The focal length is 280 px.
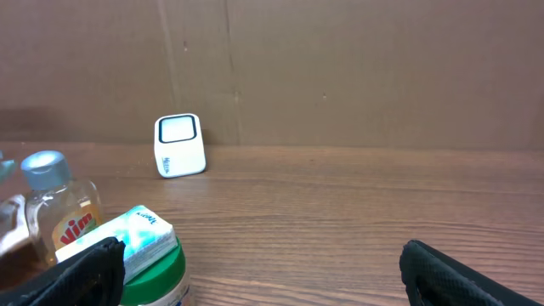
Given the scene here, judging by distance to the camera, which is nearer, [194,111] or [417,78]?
[417,78]

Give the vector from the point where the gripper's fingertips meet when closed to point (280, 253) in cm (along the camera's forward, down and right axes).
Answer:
(24.8, 9.2, 1.4)

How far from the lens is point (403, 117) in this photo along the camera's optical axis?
0.574 meters

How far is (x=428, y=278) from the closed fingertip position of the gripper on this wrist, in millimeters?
49

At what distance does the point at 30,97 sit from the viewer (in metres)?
0.717

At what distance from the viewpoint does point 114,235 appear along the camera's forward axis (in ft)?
0.726

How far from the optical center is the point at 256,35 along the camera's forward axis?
55.7 cm

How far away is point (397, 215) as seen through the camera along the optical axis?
399 mm

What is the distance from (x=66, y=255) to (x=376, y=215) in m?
0.367

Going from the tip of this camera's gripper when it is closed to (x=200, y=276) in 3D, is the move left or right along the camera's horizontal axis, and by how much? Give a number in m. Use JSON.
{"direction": "left", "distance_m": 0.080}

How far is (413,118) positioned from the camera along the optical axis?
22.52 inches

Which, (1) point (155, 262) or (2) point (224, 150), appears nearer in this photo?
(1) point (155, 262)

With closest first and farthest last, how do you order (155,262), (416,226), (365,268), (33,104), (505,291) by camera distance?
(505,291), (155,262), (365,268), (416,226), (33,104)

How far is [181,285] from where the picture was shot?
0.794ft

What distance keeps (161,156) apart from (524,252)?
0.548 metres

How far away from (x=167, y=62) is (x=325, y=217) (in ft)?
1.564

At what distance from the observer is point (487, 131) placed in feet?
1.827

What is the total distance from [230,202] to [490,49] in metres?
0.539

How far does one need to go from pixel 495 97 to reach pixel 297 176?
415 mm

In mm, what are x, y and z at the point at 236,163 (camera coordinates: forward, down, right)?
(572, 25, -68)

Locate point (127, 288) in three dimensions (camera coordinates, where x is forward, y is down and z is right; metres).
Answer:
(0.211, 0.106, -0.110)

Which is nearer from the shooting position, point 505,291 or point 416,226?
point 505,291

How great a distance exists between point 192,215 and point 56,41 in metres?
0.564

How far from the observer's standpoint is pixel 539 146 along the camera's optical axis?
0.553 m

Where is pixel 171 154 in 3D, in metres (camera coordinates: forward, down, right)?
(0.512, 0.005, -0.183)

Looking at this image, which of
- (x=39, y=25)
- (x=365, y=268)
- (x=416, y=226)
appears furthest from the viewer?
(x=39, y=25)

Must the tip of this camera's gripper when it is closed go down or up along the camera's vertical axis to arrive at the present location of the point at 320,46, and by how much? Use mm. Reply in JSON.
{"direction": "up", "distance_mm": 244}
